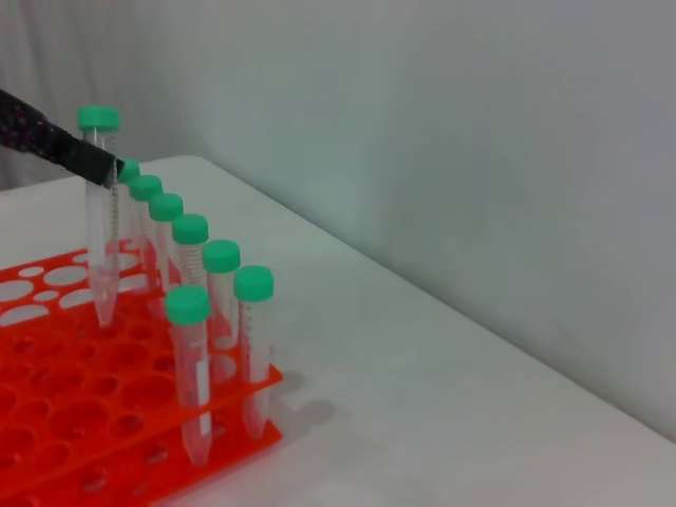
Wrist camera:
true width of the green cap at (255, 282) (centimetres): 2.0
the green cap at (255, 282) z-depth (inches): 13.4
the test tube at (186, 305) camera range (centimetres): 31.9
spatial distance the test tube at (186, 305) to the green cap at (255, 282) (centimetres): 3.9
